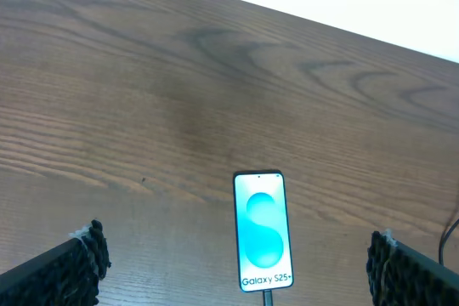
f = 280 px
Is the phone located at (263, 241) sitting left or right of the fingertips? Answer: The phone located at (263, 241)? right.
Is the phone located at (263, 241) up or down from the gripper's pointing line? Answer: Move the gripper down.
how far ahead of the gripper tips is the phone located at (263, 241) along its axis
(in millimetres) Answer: Around 217 millimeters to go.
